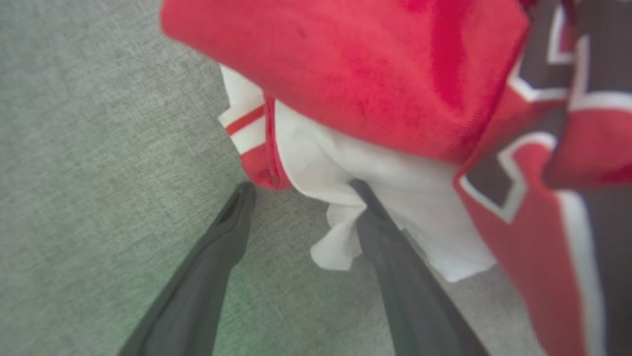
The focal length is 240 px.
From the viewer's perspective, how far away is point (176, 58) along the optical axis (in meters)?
0.09

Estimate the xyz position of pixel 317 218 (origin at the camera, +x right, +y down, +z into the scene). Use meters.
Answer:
(0.001, 0.018, 0.093)

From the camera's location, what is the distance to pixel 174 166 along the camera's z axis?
8.6 centimetres

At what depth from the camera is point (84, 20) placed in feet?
0.27

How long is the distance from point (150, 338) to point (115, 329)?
5.6cm

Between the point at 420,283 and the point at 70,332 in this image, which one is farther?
the point at 70,332

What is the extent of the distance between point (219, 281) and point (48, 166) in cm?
7.6

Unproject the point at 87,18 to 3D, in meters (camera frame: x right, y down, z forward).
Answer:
(-0.081, -0.054, 0.081)

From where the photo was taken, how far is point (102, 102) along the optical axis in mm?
82

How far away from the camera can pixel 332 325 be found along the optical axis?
9.7 centimetres

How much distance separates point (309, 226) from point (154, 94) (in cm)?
7.3

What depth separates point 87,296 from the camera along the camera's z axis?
8.4cm

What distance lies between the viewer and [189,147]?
86 mm

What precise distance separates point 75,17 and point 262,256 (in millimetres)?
110

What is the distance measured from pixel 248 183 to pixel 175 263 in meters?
0.04

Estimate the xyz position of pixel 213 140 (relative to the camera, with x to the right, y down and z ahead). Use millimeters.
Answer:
(-36, -11, 87)

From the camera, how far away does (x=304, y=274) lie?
94mm

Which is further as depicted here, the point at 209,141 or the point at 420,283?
the point at 209,141

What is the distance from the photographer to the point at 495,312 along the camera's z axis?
11.0 centimetres

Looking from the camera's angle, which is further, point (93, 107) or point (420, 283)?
point (93, 107)
